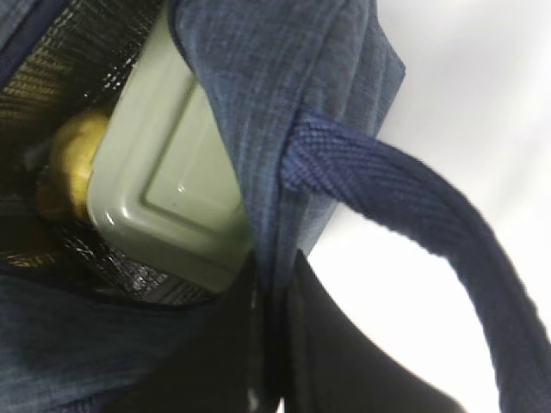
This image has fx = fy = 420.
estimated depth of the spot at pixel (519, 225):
10.2 in
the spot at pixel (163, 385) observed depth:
2.4 in
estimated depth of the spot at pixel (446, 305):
10.6 in
